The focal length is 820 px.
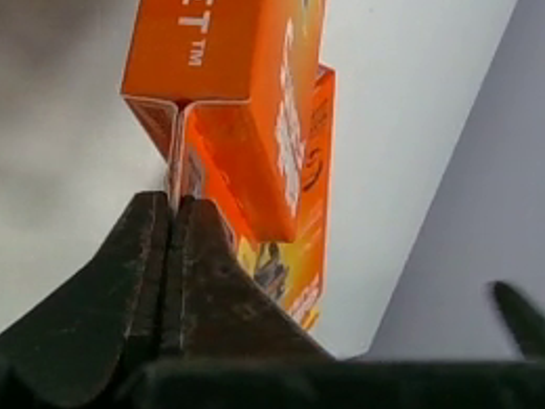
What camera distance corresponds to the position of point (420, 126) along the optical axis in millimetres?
658

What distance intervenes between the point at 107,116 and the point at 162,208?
14.7 centimetres

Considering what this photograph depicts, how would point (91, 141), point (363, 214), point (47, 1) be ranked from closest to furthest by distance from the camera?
1. point (47, 1)
2. point (91, 141)
3. point (363, 214)

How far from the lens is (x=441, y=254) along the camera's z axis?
0.854 m

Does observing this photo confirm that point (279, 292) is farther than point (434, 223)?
No

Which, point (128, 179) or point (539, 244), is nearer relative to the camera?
point (128, 179)

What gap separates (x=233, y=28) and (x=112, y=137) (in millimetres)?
144

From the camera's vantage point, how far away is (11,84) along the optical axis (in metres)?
0.225

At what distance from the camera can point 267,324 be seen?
0.088 m

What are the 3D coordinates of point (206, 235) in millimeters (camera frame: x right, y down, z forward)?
(-10, 4, 120)

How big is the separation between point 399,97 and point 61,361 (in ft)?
1.684

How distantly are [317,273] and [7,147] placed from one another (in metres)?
0.266

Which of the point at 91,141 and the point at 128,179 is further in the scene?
the point at 128,179

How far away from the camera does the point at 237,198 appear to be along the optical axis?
0.621ft

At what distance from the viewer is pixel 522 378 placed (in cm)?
3.6

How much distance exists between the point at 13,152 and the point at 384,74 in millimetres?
325

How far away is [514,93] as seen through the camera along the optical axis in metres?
0.833

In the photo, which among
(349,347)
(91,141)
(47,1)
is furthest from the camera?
(349,347)

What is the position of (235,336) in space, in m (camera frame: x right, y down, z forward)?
(-0.004, 0.013, 0.085)

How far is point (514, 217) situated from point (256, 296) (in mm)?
771

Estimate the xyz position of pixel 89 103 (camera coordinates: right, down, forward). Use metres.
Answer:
(-0.059, -0.033, 0.261)

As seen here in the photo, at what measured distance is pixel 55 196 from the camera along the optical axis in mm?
266

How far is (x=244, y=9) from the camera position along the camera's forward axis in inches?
5.80
